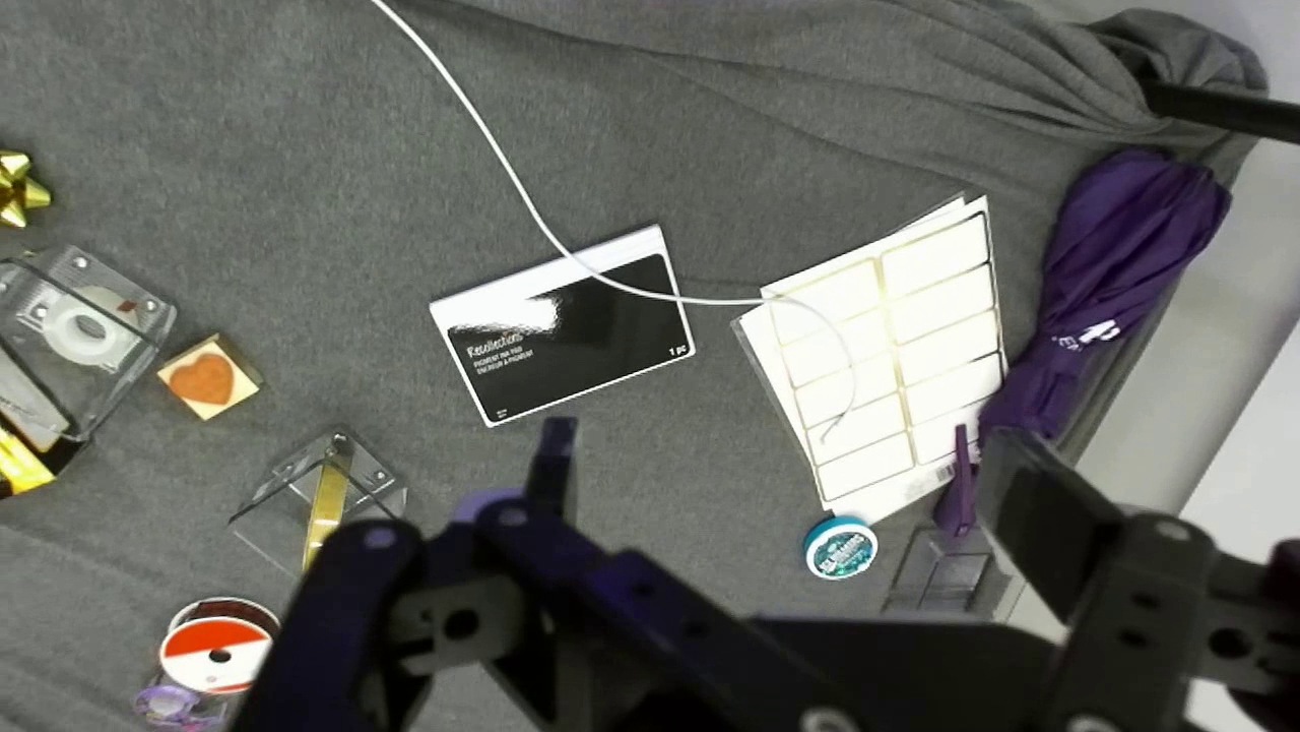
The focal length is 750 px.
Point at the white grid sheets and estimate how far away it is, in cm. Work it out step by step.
Pixel: (893, 356)
Opposite edges: (786, 419), (1002, 322)
Span in pixels = √((1002 − 786)² + (419 − 322)²) = 237 px
True span ≈ 22.6 cm
Depth = focal length × true span / span in pixels = 750 × 22.6 / 237 = 71.5 cm
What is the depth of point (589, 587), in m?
0.093
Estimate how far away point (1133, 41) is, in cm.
62.6
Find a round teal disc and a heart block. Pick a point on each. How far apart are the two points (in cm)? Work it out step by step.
Round teal disc: pixel (841, 549), depth ≈ 80.1 cm
Heart block: pixel (209, 378), depth ≈ 57.3 cm
Difference in the image plane ≈ 57.5 cm
Depth difference = 80.1 − 57.3 = 22.8 cm
Total distance = √(difference in the image plane² + depth difference²) = √(57.5² + 22.8²) = 61.9 cm
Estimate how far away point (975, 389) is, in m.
0.747
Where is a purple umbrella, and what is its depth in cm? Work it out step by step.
Pixel: (1112, 263)
Opposite edges: (980, 419), (1180, 163)
Span in pixels = √((1180 − 980)² + (419 − 163)²) = 325 px
True span ≈ 28.3 cm
Depth = focal length × true span / span in pixels = 750 × 28.3 / 325 = 65.3 cm
